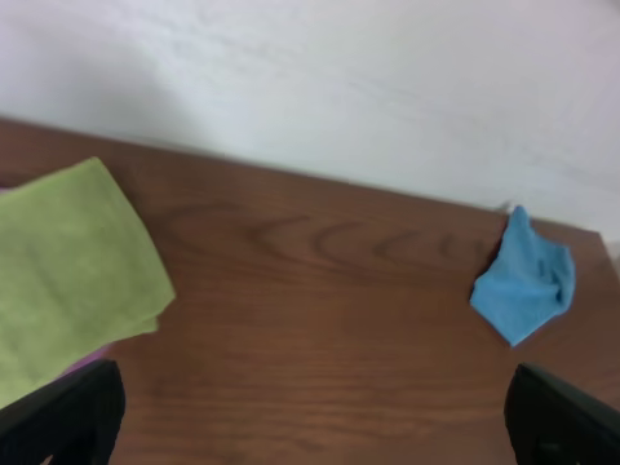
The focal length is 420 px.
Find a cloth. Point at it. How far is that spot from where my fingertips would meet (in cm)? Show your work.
Where the fingertips would meet: at (306, 381), depth ≈ 9.5 cm
Cloth: at (523, 289), depth ≈ 70.5 cm
Forward = object depth - fingertip depth = 70.5 - 9.5 = 61.0 cm
Right of the fingertips ≈ 36.0 cm
Down from the fingertips ≈ 6.2 cm
Straight-line distance = √(forward² + right² + down²) = √(61.0² + 36.0² + 6.2²) = 71.1 cm
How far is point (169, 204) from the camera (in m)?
0.489
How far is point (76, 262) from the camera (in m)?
0.324
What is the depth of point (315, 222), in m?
0.584
